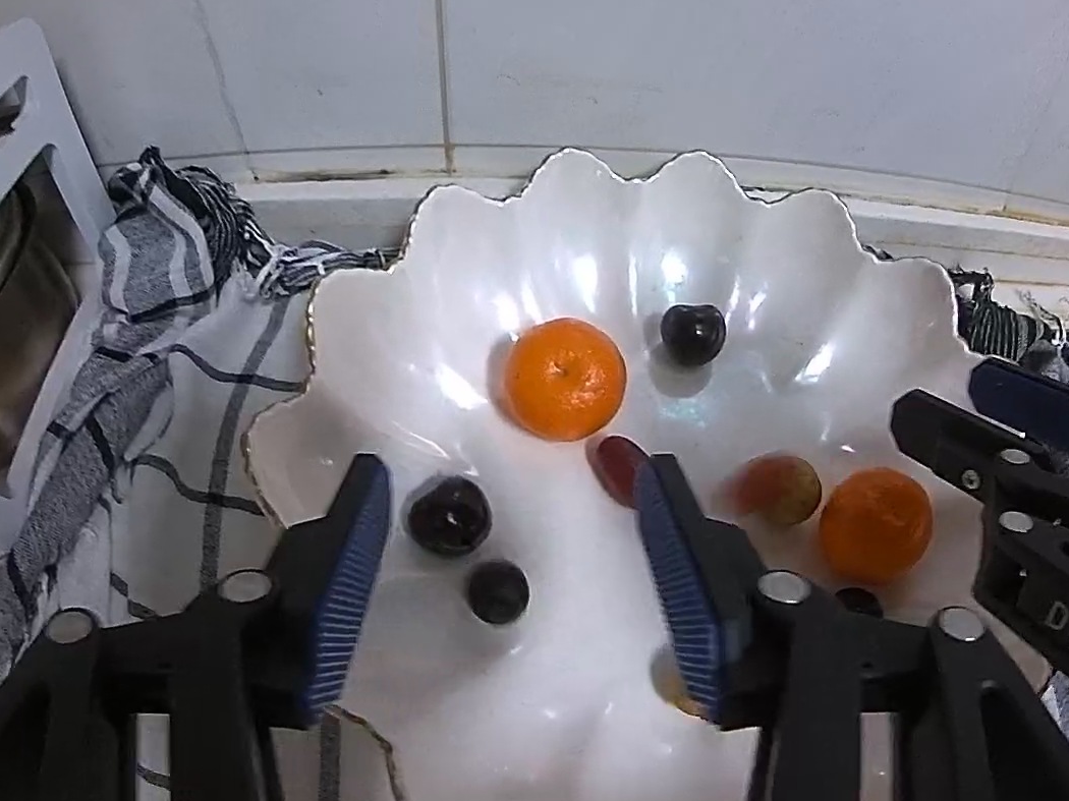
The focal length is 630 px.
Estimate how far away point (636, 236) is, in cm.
27.8
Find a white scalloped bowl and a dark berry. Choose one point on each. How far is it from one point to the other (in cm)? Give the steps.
White scalloped bowl: at (528, 740), depth ≈ 15.5 cm
Dark berry: at (449, 519), depth ≈ 20.1 cm
Gap in the image plane ≈ 6.4 cm
Depth gap = 20.1 − 15.5 = 4.6 cm
Distance = √(gap in the image plane² + depth gap²) = √(6.4² + 4.6²) = 7.9 cm
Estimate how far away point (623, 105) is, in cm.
27.4
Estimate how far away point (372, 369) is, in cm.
21.8
